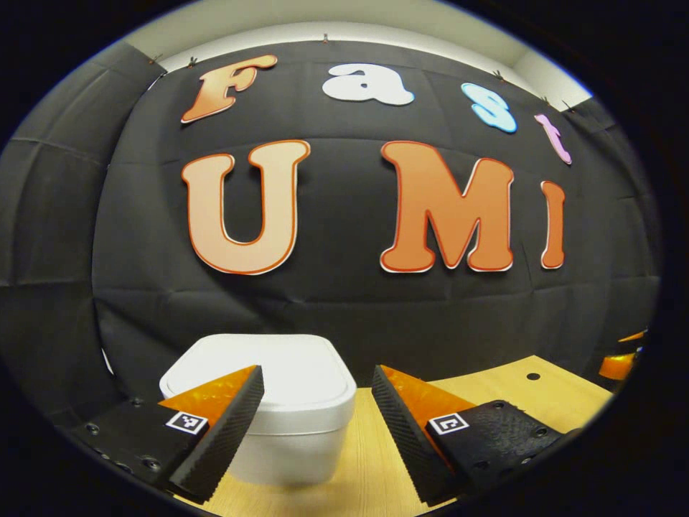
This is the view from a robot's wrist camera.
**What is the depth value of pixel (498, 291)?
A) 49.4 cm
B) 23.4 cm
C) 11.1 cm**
A

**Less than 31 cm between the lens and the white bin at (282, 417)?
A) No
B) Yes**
B

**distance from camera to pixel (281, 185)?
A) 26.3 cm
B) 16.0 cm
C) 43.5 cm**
C

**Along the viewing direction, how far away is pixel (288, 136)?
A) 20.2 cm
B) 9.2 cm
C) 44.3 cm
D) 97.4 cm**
C

